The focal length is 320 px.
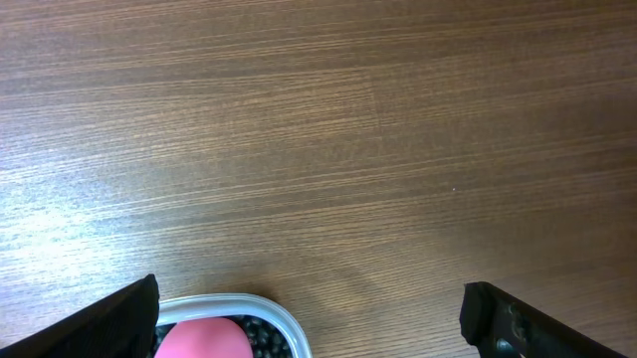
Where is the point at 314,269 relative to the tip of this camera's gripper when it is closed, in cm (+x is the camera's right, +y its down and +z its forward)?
(-0.1, 4.2, 17.5)

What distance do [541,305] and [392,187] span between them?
6.40 inches

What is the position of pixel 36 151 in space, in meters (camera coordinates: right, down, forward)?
(-0.237, -0.023, 0.272)

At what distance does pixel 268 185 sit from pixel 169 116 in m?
0.10

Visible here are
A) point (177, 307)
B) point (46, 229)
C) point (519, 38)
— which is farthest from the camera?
point (519, 38)

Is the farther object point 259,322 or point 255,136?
point 255,136

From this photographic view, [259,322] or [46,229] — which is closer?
[259,322]

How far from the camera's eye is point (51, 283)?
264mm

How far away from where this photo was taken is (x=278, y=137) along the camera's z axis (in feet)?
0.91

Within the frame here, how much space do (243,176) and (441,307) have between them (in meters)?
0.20

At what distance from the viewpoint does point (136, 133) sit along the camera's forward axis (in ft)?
0.90

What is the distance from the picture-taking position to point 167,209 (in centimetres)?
27.1

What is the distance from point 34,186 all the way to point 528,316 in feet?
1.14

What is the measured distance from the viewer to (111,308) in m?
0.07

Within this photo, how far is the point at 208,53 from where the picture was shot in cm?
28.1

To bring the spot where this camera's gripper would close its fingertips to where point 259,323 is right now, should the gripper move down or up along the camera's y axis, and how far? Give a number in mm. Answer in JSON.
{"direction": "down", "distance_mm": 68}

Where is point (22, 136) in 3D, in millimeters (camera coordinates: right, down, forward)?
(-250, -35, 272)

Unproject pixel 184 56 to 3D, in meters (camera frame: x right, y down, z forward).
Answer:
(-0.114, -0.107, 0.281)

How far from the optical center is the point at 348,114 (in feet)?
0.92

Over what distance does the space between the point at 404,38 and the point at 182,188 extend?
9.21 inches

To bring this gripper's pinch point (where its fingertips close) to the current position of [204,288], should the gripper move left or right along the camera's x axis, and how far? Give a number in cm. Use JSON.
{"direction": "left", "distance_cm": 9.2}

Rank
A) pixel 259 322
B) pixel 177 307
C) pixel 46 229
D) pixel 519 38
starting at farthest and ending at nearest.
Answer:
pixel 519 38
pixel 46 229
pixel 259 322
pixel 177 307

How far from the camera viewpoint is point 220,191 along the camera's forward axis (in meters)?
0.27

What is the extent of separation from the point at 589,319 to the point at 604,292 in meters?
0.03

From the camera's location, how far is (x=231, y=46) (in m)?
0.28

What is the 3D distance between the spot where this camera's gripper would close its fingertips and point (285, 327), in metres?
0.12
